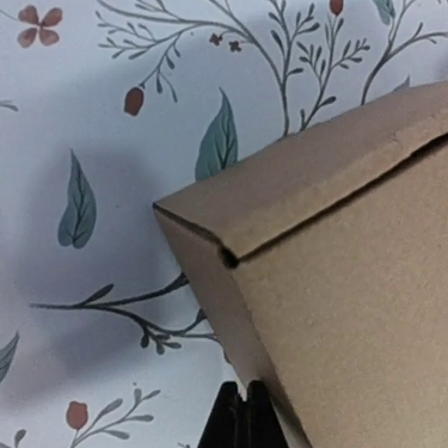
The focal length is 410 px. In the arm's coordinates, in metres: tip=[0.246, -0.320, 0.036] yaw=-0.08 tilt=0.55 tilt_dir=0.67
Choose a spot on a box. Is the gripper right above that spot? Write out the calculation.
Box: at (368, 262)
Where the gripper would land: (197, 345)
Offset right in the image ≈ 0.014 m
Offset up in the image ≈ 0.041 m
Image right, in the arm's axes = (cos(yaw), sin(yaw)) = (cos(-0.08), sin(-0.08)) = (0.997, -0.080)
Image up, in the arm's axes = (-sin(yaw), cos(yaw)) = (0.080, 0.997)
Move = offset right × image right + offset up × image up = 0.014 × (0.997, -0.080) + 0.041 × (0.080, 0.997) = (0.017, 0.040) m
New position = tip + move = (0.246, -0.320) + (0.017, 0.040) = (0.263, -0.280) m
Distance to move = √(0.017² + 0.040²) = 0.043 m
Lined up (within 0.02 m)? 0.043 ≥ 0.02, so no
